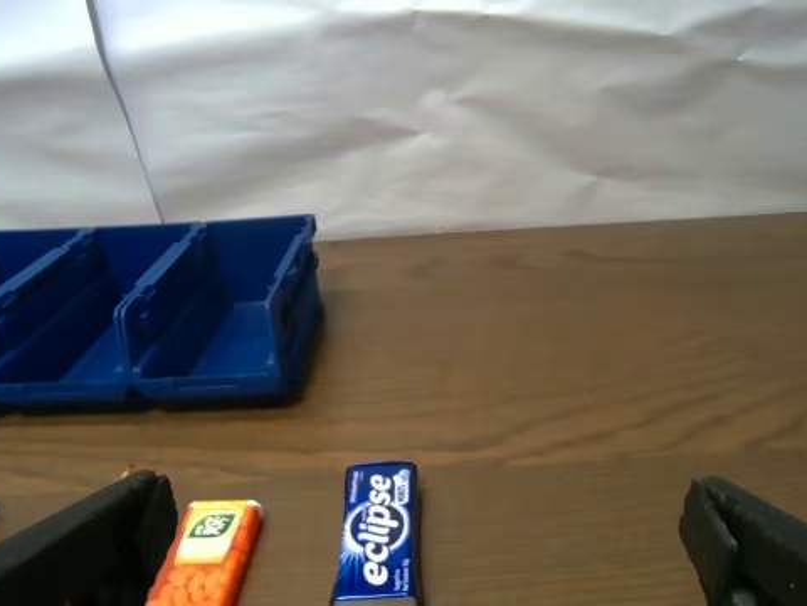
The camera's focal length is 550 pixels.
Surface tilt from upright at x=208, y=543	89°
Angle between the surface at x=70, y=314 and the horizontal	87°
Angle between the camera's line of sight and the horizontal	30°
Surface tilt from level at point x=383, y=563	4°
